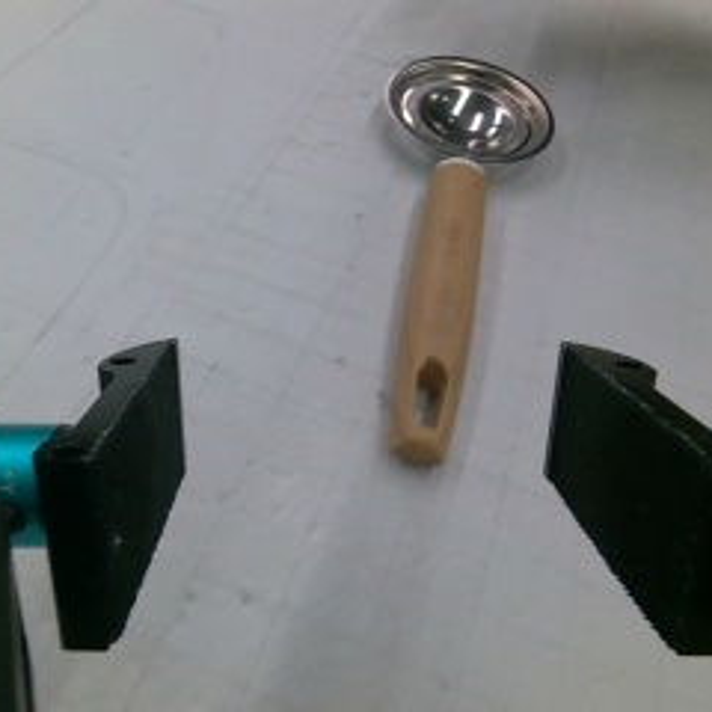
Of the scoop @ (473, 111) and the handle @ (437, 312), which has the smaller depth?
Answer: The handle.
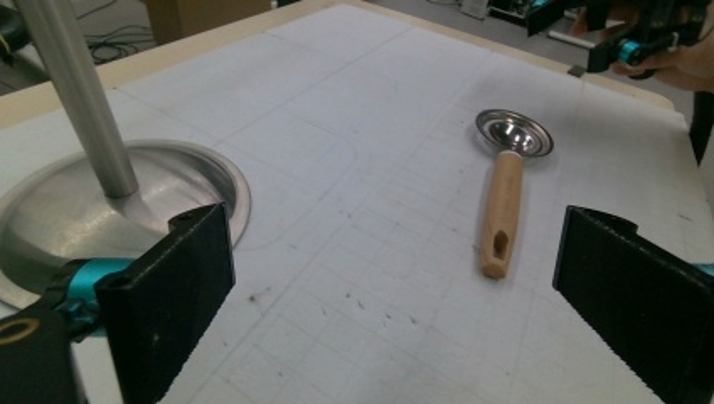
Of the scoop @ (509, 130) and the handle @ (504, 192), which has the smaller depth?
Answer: The handle.
